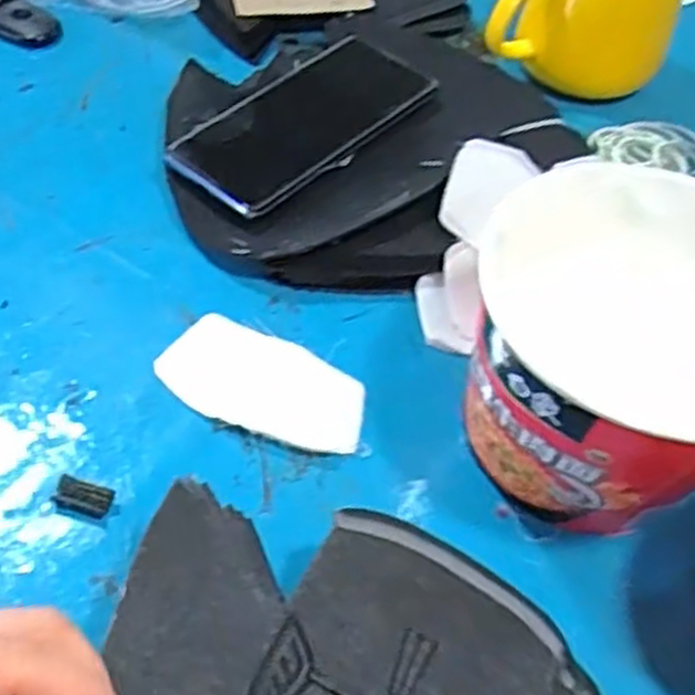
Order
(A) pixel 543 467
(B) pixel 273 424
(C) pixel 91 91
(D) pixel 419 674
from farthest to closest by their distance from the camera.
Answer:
(C) pixel 91 91
(B) pixel 273 424
(A) pixel 543 467
(D) pixel 419 674

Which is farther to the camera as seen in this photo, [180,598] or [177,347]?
[177,347]

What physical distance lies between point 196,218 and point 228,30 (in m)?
0.177

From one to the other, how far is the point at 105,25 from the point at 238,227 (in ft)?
0.751

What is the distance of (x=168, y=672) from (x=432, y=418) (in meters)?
0.179

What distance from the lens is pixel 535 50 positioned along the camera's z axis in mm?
553

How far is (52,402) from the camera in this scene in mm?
398

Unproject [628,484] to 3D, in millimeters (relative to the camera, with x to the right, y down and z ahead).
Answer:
(105, 52, 343)

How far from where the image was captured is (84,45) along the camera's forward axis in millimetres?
560

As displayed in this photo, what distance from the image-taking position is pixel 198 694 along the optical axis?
11.27 inches

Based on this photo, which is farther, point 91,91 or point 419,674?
point 91,91

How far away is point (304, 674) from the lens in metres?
0.295

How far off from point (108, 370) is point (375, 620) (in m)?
0.183

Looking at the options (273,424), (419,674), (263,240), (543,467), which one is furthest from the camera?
(263,240)

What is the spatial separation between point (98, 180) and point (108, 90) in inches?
3.32

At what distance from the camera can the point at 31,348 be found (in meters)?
0.415

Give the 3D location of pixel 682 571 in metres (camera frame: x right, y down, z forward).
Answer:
(0.139, 0.094, 0.384)

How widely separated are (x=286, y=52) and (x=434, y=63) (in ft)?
0.323

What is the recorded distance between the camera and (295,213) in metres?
0.455

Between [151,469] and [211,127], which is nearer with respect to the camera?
[151,469]

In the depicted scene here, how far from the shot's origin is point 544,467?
1.165 feet

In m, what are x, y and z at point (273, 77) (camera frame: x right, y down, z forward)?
(-0.046, -0.163, 0.515)

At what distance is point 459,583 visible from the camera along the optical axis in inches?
12.82
